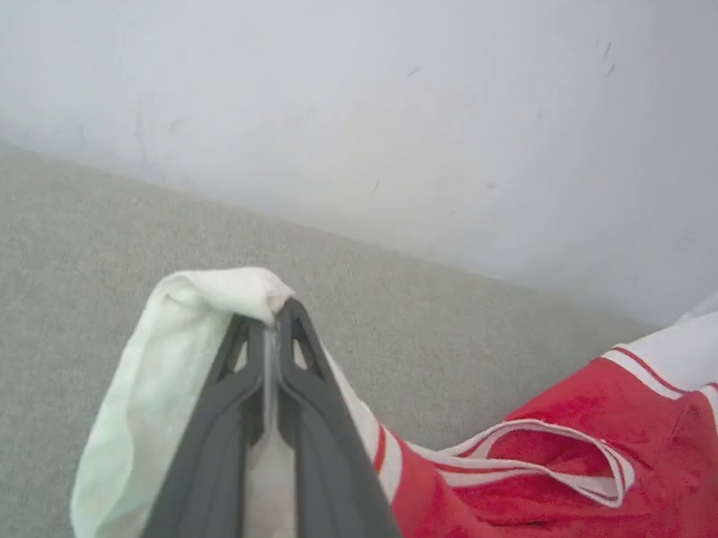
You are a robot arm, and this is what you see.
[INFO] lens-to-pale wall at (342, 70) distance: 421 mm
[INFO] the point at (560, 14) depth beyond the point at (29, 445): 248 mm
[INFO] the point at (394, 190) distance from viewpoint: 535 mm
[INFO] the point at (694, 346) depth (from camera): 289 mm
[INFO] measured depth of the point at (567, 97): 476 mm
